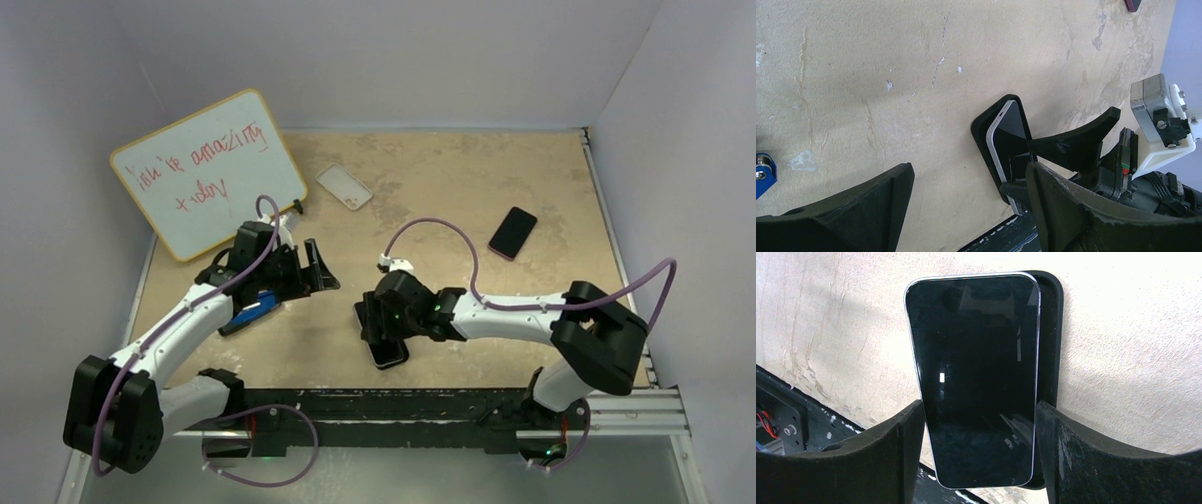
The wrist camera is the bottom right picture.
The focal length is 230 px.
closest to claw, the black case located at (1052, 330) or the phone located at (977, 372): the phone
